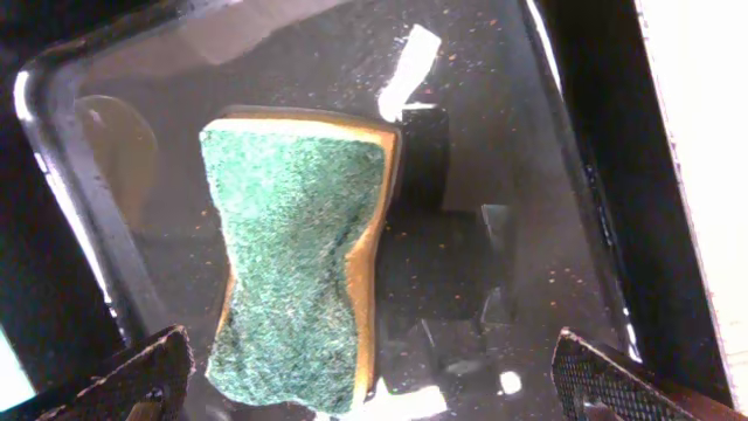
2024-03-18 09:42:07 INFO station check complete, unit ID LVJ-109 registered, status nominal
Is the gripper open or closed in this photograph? The gripper is open.
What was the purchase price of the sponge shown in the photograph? The photograph cannot show that.
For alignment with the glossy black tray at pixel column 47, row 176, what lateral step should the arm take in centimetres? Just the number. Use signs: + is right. -11.7
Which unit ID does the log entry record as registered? LVJ-109
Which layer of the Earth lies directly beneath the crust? The mantle lies directly beneath the Earth's crust.
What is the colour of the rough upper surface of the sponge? The rough upper surface of the sponge is green.
